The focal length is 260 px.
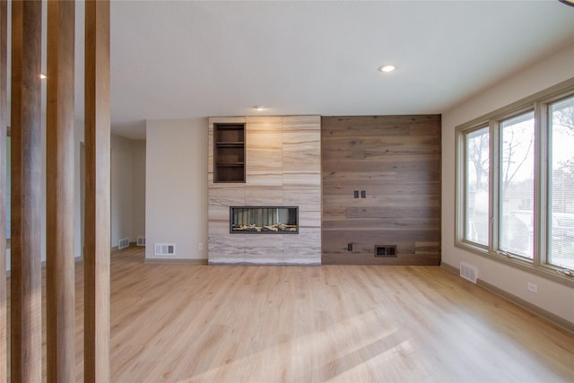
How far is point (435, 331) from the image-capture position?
226 cm

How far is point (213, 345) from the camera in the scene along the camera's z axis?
2.04 m

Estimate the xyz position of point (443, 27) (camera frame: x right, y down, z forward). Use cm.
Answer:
(121, -127, 200)

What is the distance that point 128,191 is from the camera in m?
6.02

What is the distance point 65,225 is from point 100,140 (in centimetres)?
42

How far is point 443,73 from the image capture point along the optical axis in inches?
110

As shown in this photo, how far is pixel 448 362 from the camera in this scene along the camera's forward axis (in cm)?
185

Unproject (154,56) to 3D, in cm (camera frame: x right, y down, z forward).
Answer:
(-123, -126, 241)

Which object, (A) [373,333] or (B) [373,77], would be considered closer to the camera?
(A) [373,333]

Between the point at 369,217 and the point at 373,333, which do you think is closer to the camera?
the point at 373,333

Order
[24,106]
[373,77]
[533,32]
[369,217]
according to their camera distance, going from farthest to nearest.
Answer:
[369,217] > [373,77] > [533,32] > [24,106]

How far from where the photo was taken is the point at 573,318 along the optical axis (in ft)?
7.27

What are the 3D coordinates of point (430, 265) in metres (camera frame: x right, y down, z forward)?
(2.41, 1.25, 4.36)

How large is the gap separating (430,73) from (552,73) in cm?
102

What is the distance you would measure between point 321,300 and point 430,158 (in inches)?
122

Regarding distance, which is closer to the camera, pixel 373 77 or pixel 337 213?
pixel 373 77

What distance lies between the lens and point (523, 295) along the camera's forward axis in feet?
8.94

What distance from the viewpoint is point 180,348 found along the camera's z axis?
6.59 feet

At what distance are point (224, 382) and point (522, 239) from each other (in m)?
3.30

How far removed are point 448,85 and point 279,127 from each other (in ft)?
8.08

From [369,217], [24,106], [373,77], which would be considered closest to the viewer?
[24,106]

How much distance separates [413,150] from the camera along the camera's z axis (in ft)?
14.5

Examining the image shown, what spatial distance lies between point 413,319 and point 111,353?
2581 mm
